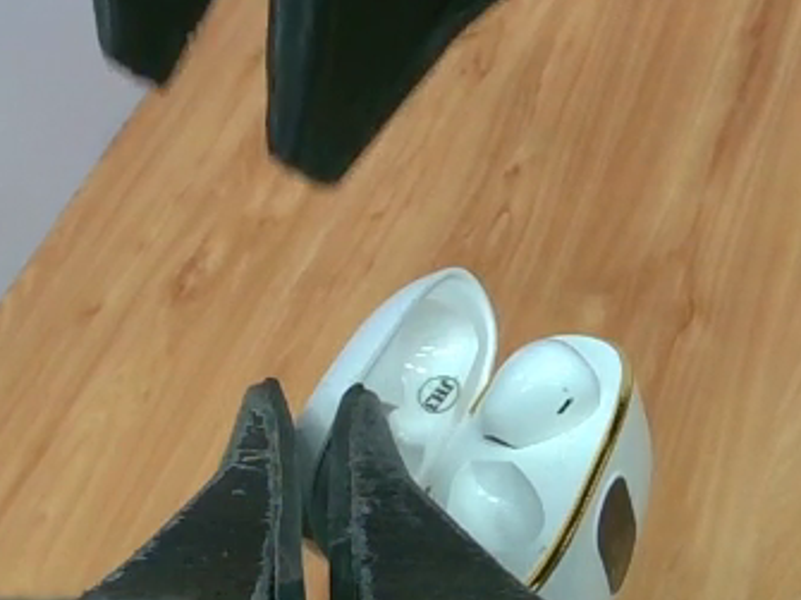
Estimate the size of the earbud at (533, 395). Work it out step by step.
Physical size ≈ 1.8 cm
Edges: (480, 422), (591, 367)
Size in pixels = sqrt((591 - 480)^2 + (422 - 367)^2) = 124 px
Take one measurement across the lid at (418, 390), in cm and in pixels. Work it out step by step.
Physical size ≈ 2.0 cm
Edges: (350, 340), (459, 421)
Size in pixels = sqrt((459 - 350)^2 + (421 - 340)^2) = 136 px
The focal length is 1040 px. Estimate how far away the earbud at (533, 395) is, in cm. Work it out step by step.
Depth = focal length * physical size / size in pixels = 1040 * 1.8 / 124 = 15.1 cm
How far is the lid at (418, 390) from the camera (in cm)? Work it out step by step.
Depth = focal length * physical size / size in pixels = 1040 * 2.0 / 136 = 15.3 cm
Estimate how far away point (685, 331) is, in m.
0.481
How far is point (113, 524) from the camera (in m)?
0.544
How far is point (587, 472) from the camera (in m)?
0.144
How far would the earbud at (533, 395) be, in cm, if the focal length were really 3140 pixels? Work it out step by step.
Depth = focal length * physical size / size in pixels = 3140 * 1.8 / 124 = 45.6 cm
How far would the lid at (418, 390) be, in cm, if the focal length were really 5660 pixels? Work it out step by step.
Depth = focal length * physical size / size in pixels = 5660 * 2.0 / 136 = 83.2 cm
